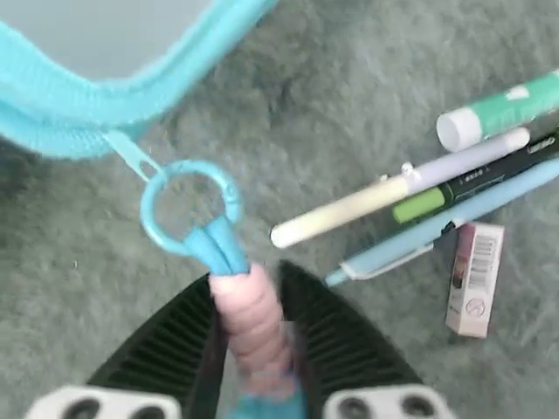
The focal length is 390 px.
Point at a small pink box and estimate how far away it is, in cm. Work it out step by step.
Pixel: (473, 278)
Opposite edges: (465, 335), (483, 223)
Span in the image = √((483 − 465)² + (335 − 223)²) = 113 px
True span ≈ 5.9 cm
Distance = focal length × true span / span in the image = 390 × 5.9 / 113 = 20.4 cm
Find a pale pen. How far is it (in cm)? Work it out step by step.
Pixel: (393, 196)
Opposite edges: (271, 237), (526, 130)
Span in the image = √((526 − 271)² + (237 − 130)²) = 277 px
True span ≈ 14.3 cm
Distance = focal length × true span / span in the image = 390 × 14.3 / 277 = 20.1 cm
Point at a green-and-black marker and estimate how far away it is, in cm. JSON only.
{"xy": [463, 185], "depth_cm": 20.2}
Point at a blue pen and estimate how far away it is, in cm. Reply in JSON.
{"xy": [437, 230], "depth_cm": 20.3}
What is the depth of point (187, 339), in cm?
9.3
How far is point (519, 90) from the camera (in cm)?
19.7
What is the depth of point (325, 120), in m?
0.199
